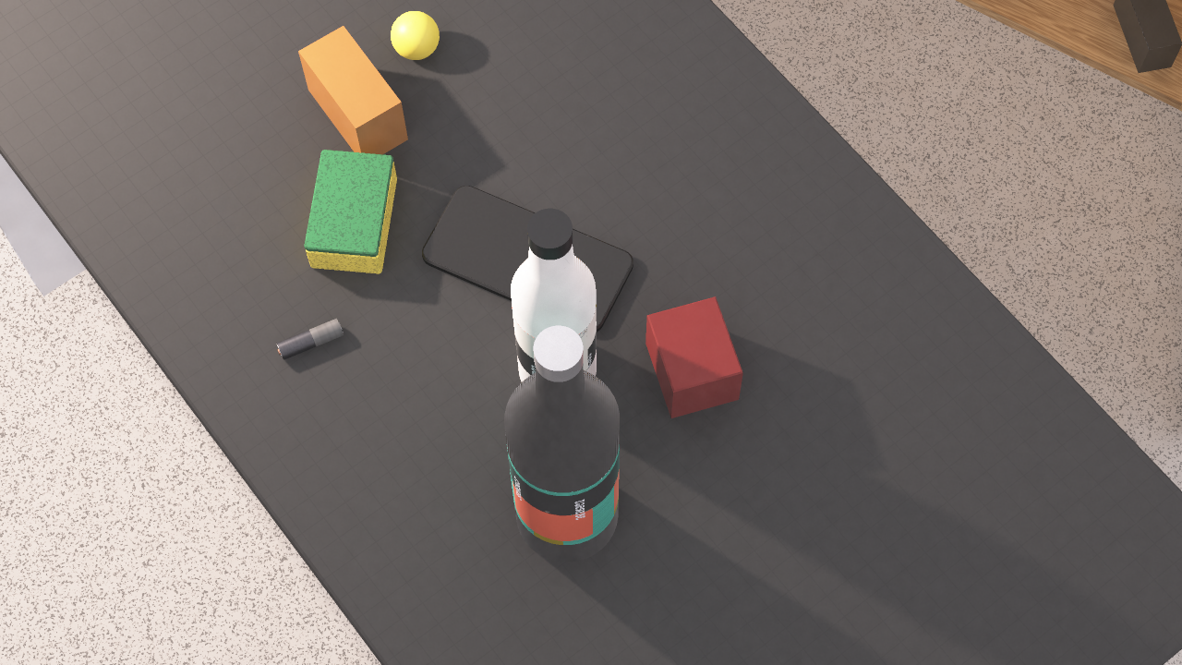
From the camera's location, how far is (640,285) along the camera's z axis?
152.6cm

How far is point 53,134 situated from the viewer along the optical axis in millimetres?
1586

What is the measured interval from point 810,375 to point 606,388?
0.265m

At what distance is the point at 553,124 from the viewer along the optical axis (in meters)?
1.587

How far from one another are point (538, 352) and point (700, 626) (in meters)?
0.331

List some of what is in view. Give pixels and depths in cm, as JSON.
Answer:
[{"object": "block", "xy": [353, 93], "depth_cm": 153.2}, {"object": "battery", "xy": [309, 339], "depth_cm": 149.4}]

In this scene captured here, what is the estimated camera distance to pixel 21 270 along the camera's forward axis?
2357 millimetres

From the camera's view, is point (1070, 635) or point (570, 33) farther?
point (570, 33)

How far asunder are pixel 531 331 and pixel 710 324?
0.153 meters

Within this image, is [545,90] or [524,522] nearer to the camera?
[524,522]

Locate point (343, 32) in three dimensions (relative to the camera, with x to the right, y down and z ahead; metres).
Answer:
(-0.197, -0.239, 1.555)

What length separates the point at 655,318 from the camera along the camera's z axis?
1.455 m

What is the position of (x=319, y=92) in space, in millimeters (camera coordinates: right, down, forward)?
(-218, -192, 1565)

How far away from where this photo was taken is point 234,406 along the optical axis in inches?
58.49

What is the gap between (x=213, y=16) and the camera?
5.356ft

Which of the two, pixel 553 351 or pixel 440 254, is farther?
pixel 440 254

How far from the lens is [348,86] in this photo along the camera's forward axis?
1.535 m

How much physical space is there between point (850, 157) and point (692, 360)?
0.249 m
